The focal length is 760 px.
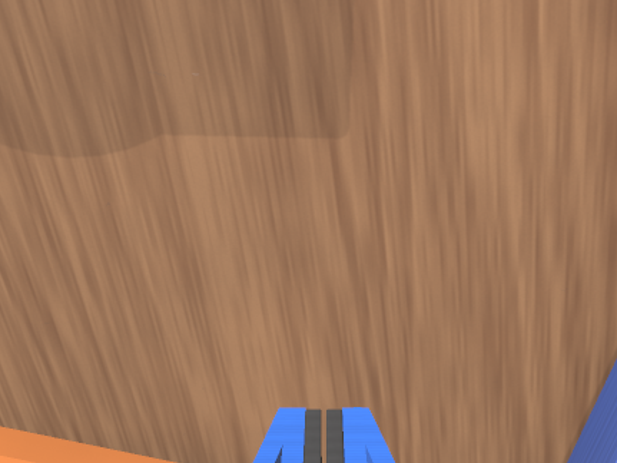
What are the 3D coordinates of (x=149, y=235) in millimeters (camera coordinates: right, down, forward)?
(-55, 2, 266)

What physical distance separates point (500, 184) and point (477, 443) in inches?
4.44

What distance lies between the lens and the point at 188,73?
237 millimetres

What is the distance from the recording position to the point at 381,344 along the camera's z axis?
280 millimetres

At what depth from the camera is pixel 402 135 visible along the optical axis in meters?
0.24

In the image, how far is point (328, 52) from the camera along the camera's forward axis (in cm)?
23.0

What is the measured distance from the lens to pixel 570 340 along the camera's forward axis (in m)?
0.27

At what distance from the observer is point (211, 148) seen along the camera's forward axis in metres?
0.25

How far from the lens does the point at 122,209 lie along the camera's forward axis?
26.2cm

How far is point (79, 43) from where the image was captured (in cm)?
23.6

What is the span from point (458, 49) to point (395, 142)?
35 millimetres

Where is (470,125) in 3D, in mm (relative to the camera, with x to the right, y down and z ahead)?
(51, -33, 238)

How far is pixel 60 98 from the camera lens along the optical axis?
0.24 m

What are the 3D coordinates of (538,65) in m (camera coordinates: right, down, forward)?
(0.069, -0.050, 0.227)
